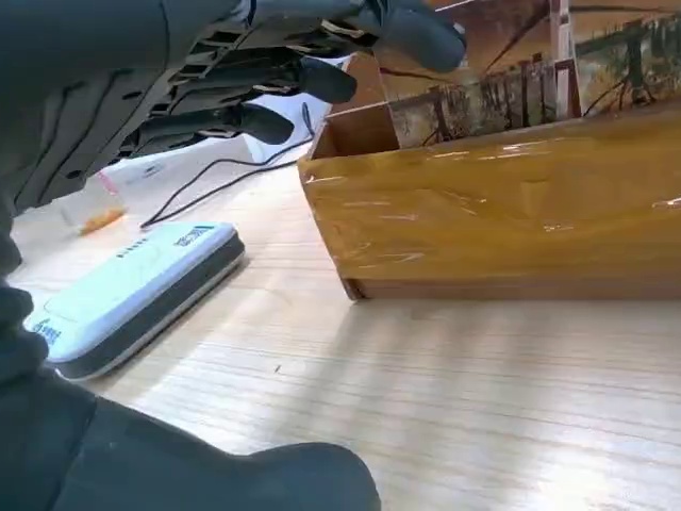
Work out how far the point at column 352, row 138 is from the camera's viewpoint. Tell me briefly.

Somewhere near 19.6 centimeters.

Of the point at column 375, row 270 and the point at column 613, row 461, which lies nearer to the camera? Tell me briefly.

Closer: the point at column 613, row 461

Tell me how far it is between the point at column 149, row 338 and the point at column 289, row 314. Tell me briefly.

Around 8.1 centimeters, point to point.

Let me know the depth of the point at column 467, row 164. Tell me briefly.

It's roughly 15.0 centimeters from the lens.

Estimate depth: the point at column 149, row 338. Tell me briefly.

Approximately 24.6 centimeters.

